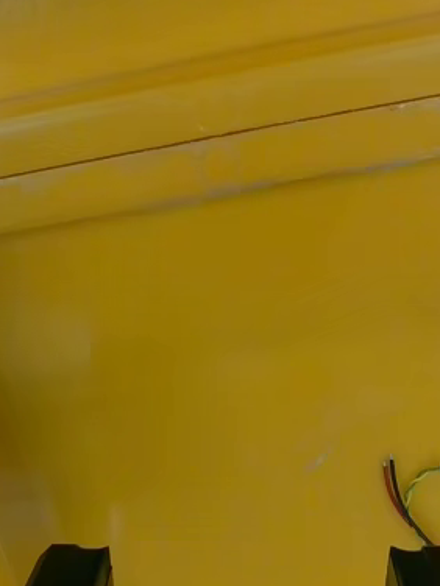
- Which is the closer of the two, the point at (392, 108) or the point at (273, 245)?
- the point at (392, 108)
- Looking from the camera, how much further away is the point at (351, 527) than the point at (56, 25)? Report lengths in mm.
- roughly 75 millimetres
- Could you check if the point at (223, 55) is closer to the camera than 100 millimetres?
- no
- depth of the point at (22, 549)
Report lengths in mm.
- roughly 308 millimetres
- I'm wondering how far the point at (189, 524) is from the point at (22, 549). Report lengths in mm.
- roughly 84 millimetres
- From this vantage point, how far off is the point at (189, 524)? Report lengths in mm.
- roughly 295 millimetres
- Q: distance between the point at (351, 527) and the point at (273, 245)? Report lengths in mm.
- roughly 143 millimetres
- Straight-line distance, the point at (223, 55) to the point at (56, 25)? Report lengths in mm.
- roughly 60 millimetres
